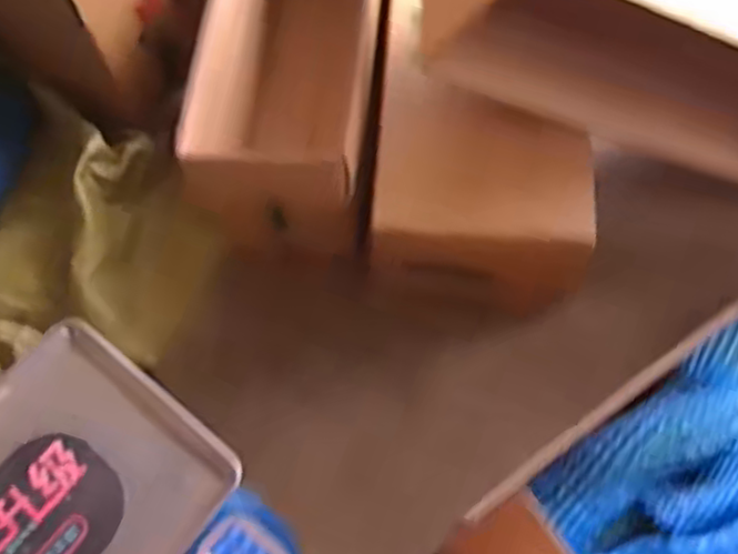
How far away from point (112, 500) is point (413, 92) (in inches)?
19.63

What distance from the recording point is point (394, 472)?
32.19 inches

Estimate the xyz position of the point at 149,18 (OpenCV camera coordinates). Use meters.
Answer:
(-0.245, -0.289, 0.826)

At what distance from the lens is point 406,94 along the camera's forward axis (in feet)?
2.64

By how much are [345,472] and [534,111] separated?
441mm

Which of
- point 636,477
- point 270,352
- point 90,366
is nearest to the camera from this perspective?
point 636,477

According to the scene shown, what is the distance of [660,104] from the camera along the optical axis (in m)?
0.85

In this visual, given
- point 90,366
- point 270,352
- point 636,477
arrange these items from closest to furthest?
point 636,477 < point 90,366 < point 270,352

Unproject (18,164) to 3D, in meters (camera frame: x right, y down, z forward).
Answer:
(-0.425, -0.136, 0.896)

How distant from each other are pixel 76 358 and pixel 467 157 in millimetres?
452

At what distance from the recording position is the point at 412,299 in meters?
0.82

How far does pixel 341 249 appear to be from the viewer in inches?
30.96

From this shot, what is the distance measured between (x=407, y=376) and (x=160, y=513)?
0.985 ft

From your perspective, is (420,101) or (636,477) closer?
(636,477)

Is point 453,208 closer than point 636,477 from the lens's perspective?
No

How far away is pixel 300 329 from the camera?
2.583ft

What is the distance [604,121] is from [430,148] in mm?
196

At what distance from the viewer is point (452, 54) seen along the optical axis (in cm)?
80.6

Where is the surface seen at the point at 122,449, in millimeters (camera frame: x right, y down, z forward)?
(-226, 157, 687)

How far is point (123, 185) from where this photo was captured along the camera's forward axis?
33.39 inches

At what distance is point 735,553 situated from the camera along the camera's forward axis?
0.59 meters

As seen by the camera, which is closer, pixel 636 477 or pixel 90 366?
pixel 636 477

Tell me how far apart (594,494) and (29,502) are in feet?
1.54
